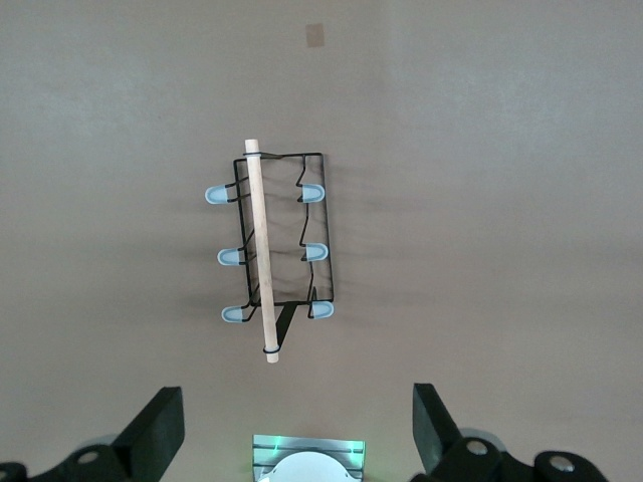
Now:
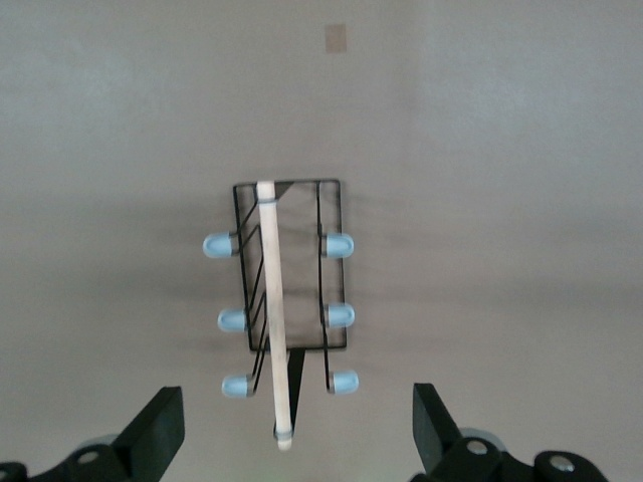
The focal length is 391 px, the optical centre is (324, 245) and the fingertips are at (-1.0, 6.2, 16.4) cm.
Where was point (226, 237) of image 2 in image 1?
[223, 187]
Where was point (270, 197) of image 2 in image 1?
[255, 150]
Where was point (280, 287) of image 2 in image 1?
[265, 224]
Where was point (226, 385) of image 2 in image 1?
[225, 312]
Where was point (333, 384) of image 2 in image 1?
[312, 311]
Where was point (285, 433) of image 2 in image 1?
[273, 351]
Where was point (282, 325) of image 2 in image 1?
[267, 257]
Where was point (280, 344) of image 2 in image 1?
[265, 271]
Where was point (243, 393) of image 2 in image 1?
[239, 319]
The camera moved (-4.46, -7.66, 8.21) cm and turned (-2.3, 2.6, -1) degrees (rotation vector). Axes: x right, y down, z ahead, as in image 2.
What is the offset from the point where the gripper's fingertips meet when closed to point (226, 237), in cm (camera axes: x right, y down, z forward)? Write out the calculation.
Same point in image 1: (223, 187)
Lens distortion: small
Without the rotation = (223, 187) rotated by (2.3, -2.6, 1) degrees = (204, 168)
Disparity in y = 168 − 237 = -69 px
Pixels from centre = 168 − 245 = -77 px
Depth = (focal length × move down − pixels from centre × move ahead) ÷ disparity = (391 × (-7.66) − (-77) × 8.21) ÷ (-69) = (-2995.06 − (-632.17)) ÷ (-69) = -2362.89 ÷ (-69) = 34.2 cm
Right of the camera = (x − centre x) × depth ÷ focal length = (226 − 324) × 34.2 ÷ 391 = -8.6 cm
Down from the camera = (y − centre y) × depth ÷ focal length = (237 − 245) × 34.2 ÷ 391 = -0.7 cm
From the fingertips = (right, down, depth) − fingertips = (-8.6, -0.7, 34.2) − (-1.0, 6.2, 16.4) = (-7.6, -6.9, 17.8) cm
Is that point where the fingertips would close? no
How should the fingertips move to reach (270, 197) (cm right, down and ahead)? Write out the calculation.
Same point in image 1: (255, 150)
Lens distortion: small
Without the rotation = (255, 150) rotated by (2.3, -2.6, 1) degrees = (238, 131)
Disparity in y = 131 − 197 = -66 px
Pixels from centre = 131 − 245 = -114 px
Depth = (focal length × move down − pixels from centre × move ahead) ÷ disparity = (391 × (-7.66) − (-114) × 8.21) ÷ (-66) = (-2995.06 − (-935.94)) ÷ (-66) = -2059.12 ÷ (-66) = 31.2 cm
Right of the camera = (x − centre x) × depth ÷ focal length = (270 − 324) × 31.2 ÷ 391 = -4.3 cm
Down from the camera = (y − centre y) × depth ÷ focal length = (197 − 245) × 31.2 ÷ 391 = -3.8 cm
From the fingertips = (right, down, depth) − fingertips = (-4.3, -3.8, 31.2) − (-1.0, 6.2, 16.4) = (-3.3, -10.0, 14.8) cm
Is that point where the fingertips would close? no
